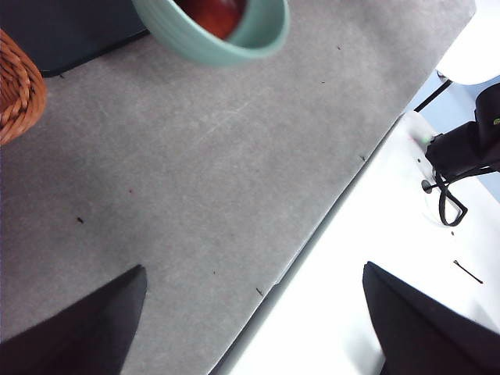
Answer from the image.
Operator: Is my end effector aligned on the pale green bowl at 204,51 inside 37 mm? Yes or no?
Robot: No
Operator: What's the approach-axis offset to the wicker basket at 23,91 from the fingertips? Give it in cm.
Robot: Close to 11.8 cm.
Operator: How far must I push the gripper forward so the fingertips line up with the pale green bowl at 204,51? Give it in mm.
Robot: 172 mm forward.
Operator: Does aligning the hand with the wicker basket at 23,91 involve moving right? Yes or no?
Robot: No
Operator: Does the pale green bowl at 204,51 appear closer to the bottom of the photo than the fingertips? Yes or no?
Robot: No.
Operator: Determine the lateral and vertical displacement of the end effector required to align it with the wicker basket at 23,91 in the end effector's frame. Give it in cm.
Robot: Move the gripper 14.2 cm left and 5.0 cm up.
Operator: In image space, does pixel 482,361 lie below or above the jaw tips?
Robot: In the photo, pixel 482,361 is below the jaw tips.
